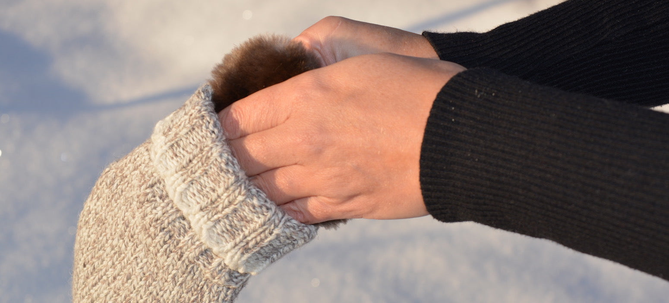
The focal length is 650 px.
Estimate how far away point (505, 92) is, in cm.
38.5
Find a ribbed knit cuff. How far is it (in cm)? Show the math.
Position in the image: (220, 189)
Opposite edges: (166, 117), (272, 261)
Span in the image = √((272 - 166)² + (261 - 117)²) = 179 px
True span ≈ 11.5 cm
Distance from the camera = focal length · true span / span in the image = 650 · 11.5 / 179 = 41.8 cm
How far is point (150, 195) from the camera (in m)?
0.433
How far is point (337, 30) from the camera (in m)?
0.531
